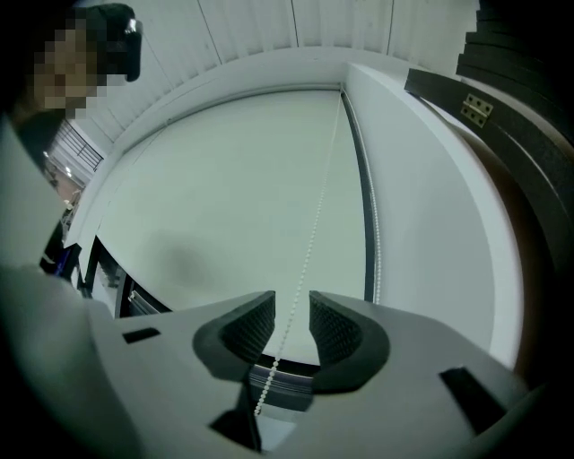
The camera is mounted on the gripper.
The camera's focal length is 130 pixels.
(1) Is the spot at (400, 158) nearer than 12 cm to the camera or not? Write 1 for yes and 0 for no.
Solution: 0
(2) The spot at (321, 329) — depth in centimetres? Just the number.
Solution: 8.5
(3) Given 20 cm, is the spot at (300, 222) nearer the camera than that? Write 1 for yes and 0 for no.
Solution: 0
